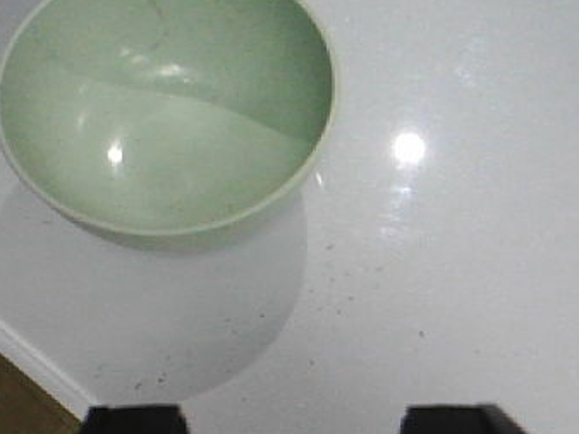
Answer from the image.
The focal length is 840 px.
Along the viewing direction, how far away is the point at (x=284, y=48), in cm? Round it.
36 centimetres or so.
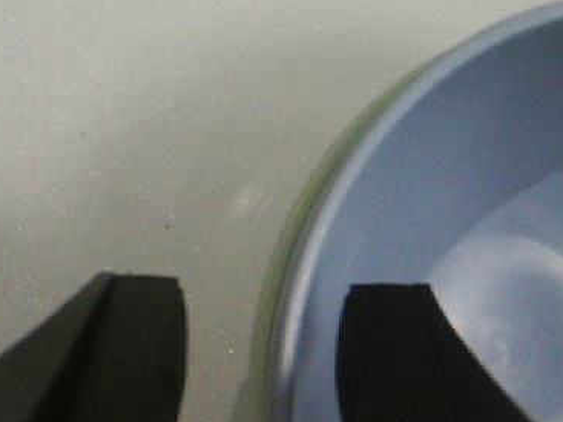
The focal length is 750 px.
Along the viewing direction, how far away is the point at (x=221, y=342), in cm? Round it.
18 centimetres or so.
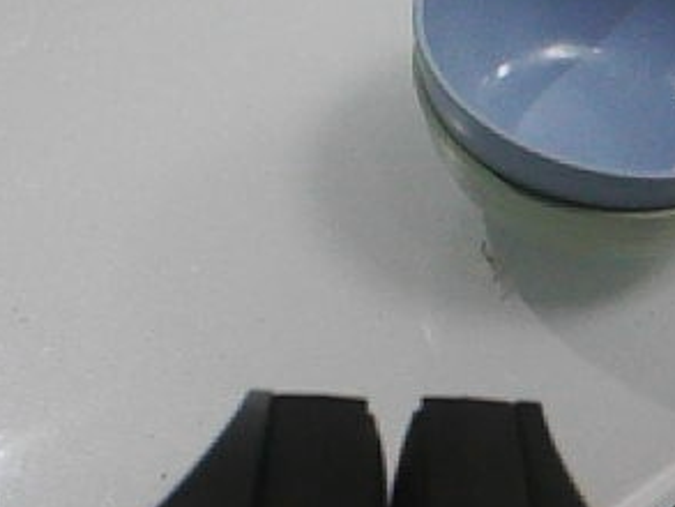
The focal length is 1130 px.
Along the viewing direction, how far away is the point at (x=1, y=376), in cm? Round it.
38 centimetres or so.
